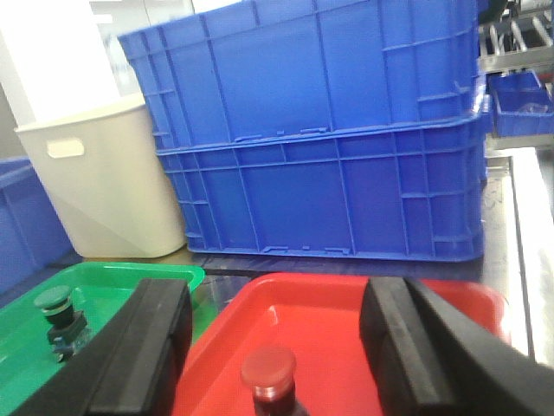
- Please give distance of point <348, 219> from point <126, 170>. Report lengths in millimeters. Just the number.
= 320
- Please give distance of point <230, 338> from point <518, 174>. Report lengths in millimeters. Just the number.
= 471
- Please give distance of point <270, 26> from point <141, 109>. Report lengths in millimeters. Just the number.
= 233
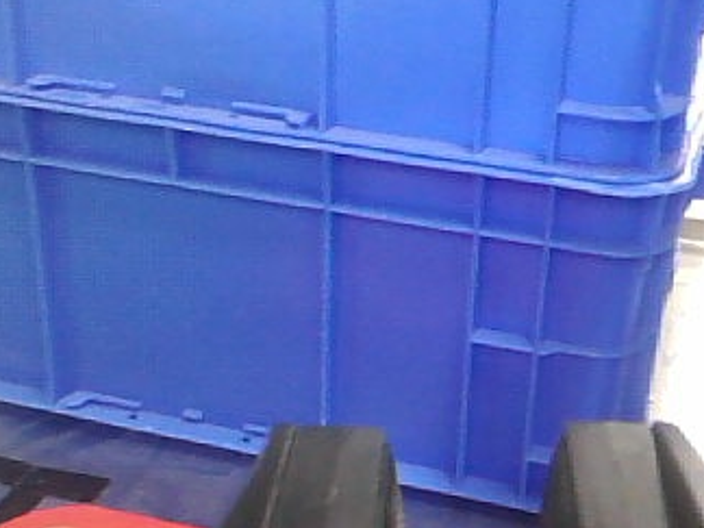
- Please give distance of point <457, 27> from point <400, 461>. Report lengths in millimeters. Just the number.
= 200
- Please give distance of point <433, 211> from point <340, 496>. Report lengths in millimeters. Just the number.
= 331
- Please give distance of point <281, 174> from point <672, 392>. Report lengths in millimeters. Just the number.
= 253
